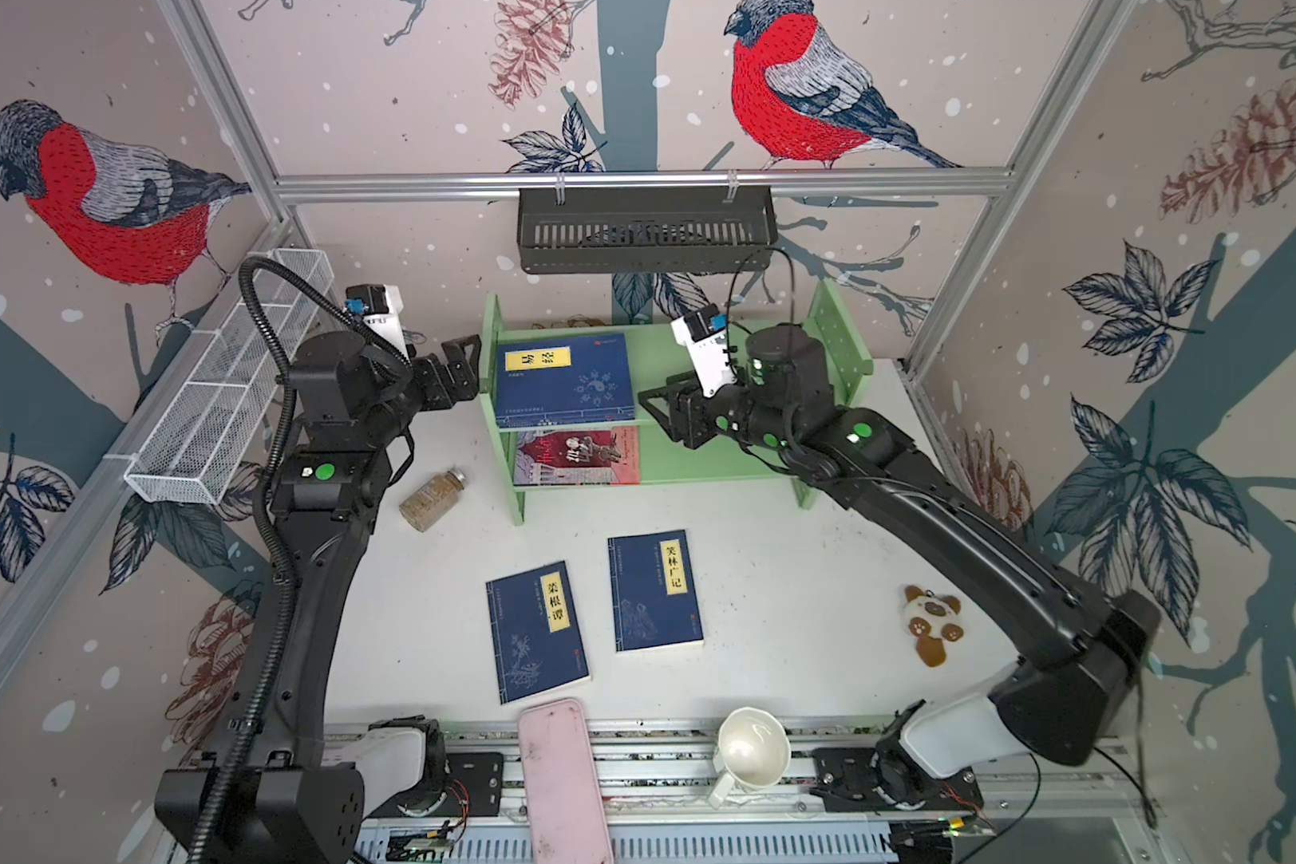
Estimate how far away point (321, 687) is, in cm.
43.1
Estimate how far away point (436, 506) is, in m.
0.969
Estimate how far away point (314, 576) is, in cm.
44.4
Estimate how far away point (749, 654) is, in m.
0.859
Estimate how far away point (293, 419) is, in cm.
50.9
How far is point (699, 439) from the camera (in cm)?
63.2
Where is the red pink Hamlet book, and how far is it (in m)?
(558, 456), 0.925 m
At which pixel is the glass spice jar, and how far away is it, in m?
(421, 508), 0.959 m
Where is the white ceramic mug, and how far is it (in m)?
(753, 748), 0.758 m
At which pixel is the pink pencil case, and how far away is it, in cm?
(563, 774), 73.1 cm
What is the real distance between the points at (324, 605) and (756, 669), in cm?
63.1
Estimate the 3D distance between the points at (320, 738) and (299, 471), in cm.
20.5
